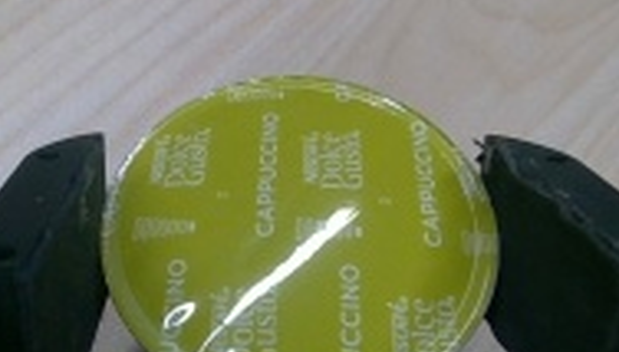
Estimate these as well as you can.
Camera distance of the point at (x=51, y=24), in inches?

I'd estimate 5.9 in.

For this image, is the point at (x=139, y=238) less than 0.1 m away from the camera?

Yes

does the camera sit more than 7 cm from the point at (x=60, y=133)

Yes

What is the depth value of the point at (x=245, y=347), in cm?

About 7.4 cm.

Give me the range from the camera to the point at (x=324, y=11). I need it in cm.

16.7 cm.

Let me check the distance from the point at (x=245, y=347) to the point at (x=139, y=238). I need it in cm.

It comes to 1.8 cm.

